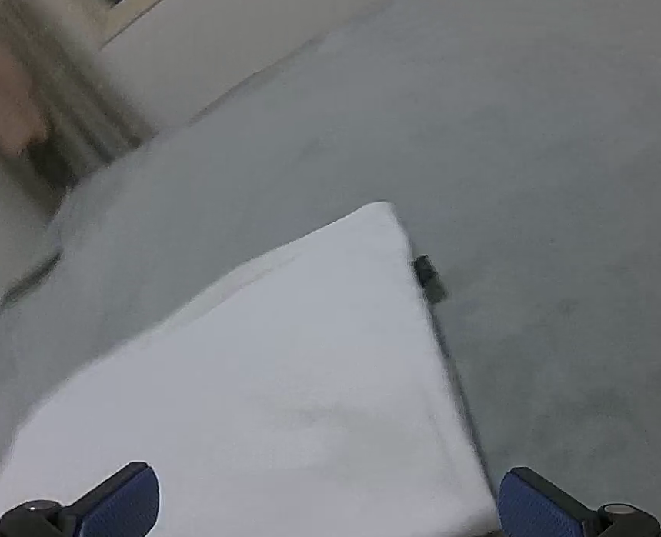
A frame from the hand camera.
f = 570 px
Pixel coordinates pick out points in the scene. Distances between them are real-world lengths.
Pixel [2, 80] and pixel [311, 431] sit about 234 cm from each other.
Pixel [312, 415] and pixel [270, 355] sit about 6 cm from each other.
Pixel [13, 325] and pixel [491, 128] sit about 81 cm from each other.
